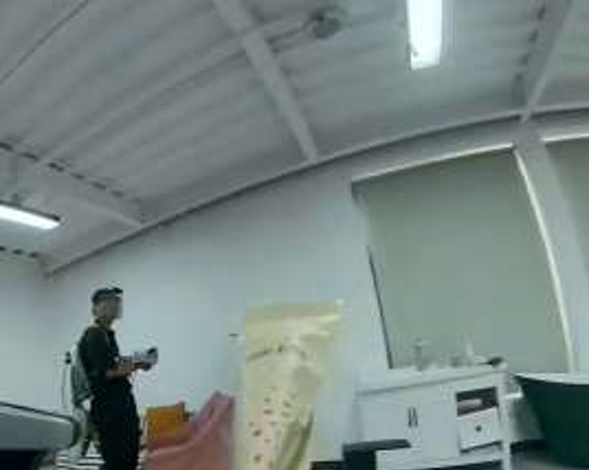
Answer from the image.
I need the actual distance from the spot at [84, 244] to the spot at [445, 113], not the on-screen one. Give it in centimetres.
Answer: 415.9 cm
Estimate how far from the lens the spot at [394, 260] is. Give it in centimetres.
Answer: 298.9 cm
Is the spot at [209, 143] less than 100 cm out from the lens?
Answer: nope
